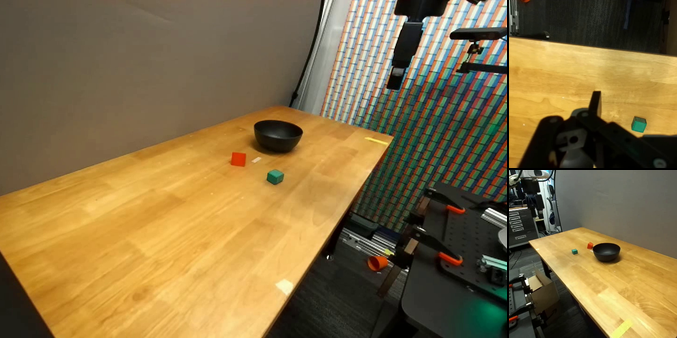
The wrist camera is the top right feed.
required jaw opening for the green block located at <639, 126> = 4.0 cm
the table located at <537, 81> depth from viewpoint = 46.6 cm
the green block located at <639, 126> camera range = 47.9 cm
